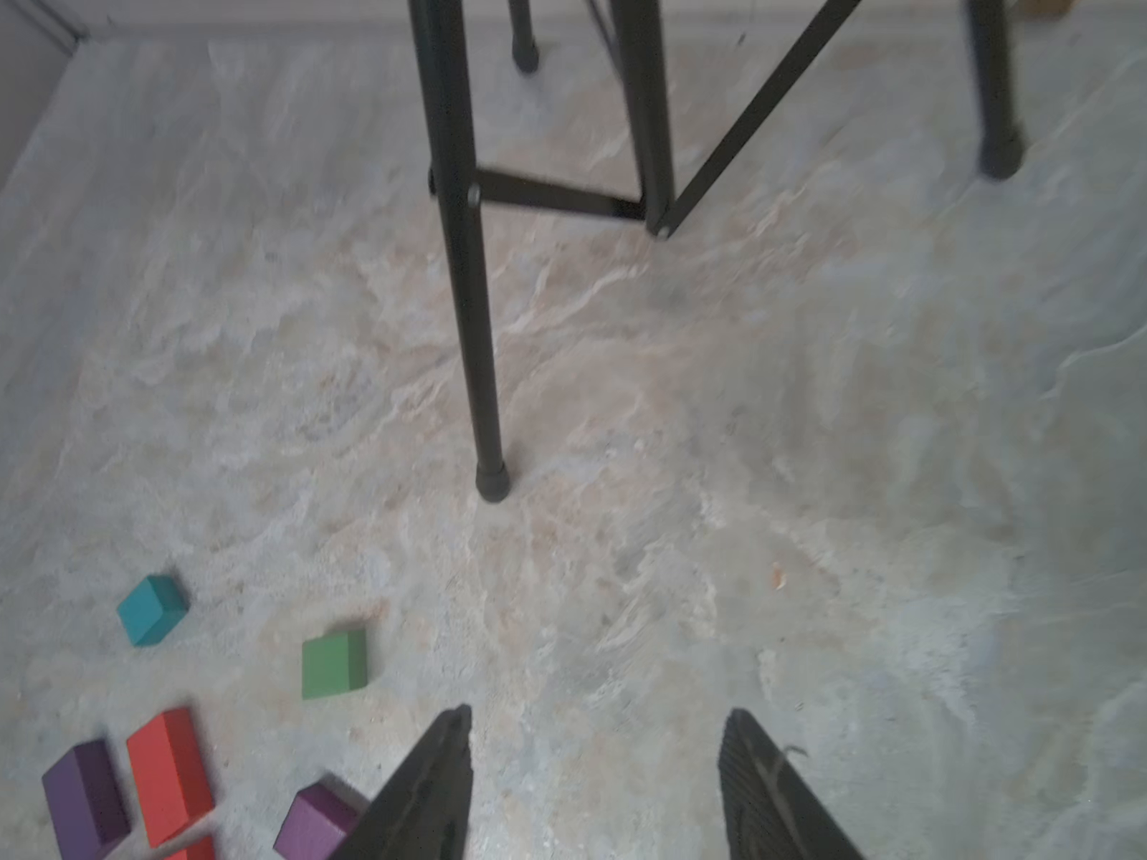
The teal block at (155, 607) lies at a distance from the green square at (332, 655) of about 13.8 centimetres.
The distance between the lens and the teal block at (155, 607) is 30.8 centimetres.
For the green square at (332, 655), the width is 3.6 centimetres.
